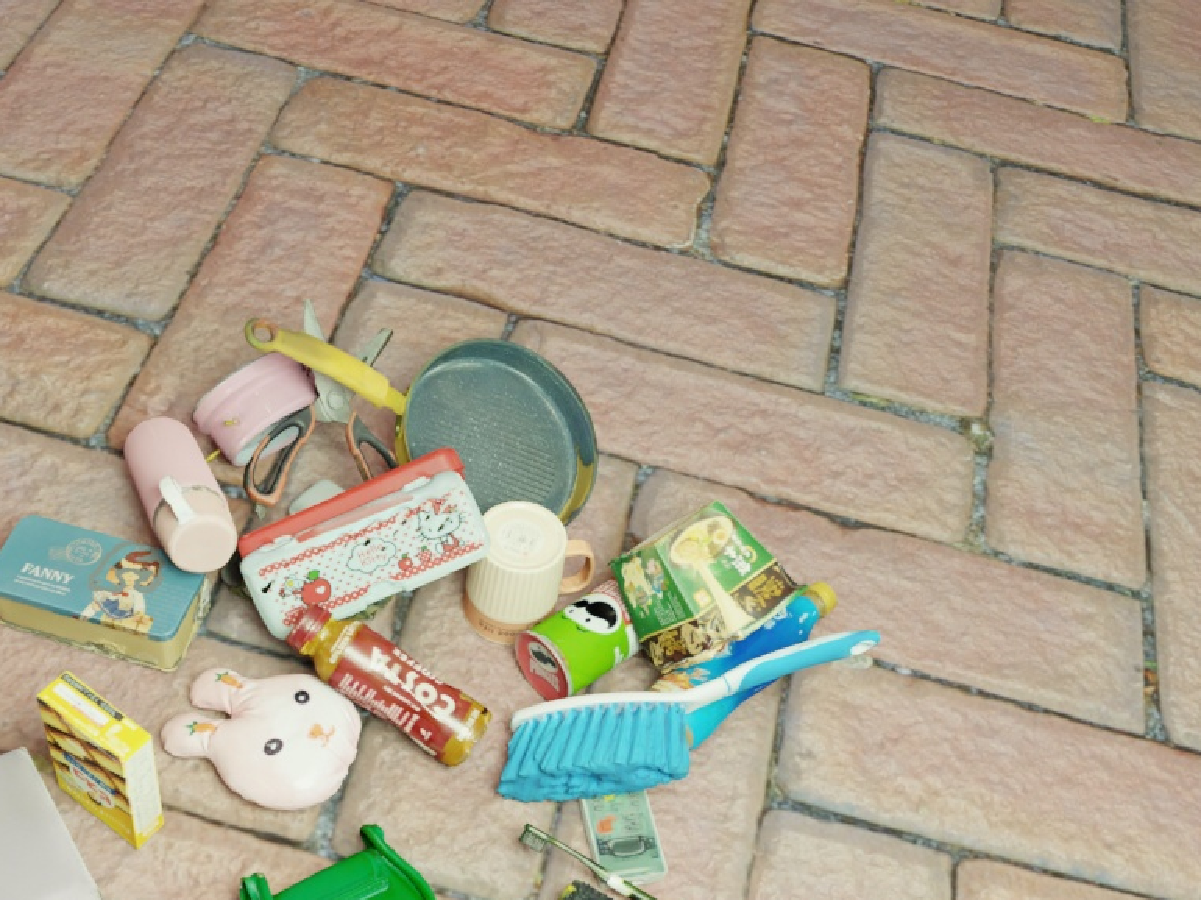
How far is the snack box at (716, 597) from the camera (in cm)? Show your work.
Edges: (636, 635), (771, 553)
Real size ≈ 13.1 cm
Size in pixels = √((771 - 636)² + (635 - 553)²) = 158 px
Focal length ≈ 1430 px
Depth = focal length · real size / size in pixels = 1430 · 13.1 / 158 = 118.6 cm
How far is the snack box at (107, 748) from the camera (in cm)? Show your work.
Edges: (36, 700), (161, 798)
Real size ≈ 11.8 cm
Size in pixels = √((161 - 36)² + (798 - 700)²) = 159 px
Depth = focal length · real size / size in pixels = 1430 · 11.8 / 159 = 106.1 cm
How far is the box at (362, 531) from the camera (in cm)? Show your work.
Edges: (251, 598), (475, 498)
Real size ≈ 20.6 cm
Size in pixels = √((475 - 251)² + (598 - 498)²) = 245 px
Depth = focal length · real size / size in pixels = 1430 · 20.6 / 245 = 120.2 cm
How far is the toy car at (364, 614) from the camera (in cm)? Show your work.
Edges: (220, 571), (383, 613)
Real size ≈ 14.7 cm
Size in pixels = √((383 - 220)² + (613 - 571)²) = 168 px
Depth = focal length · real size / size in pixels = 1430 · 14.7 / 168 = 125.1 cm
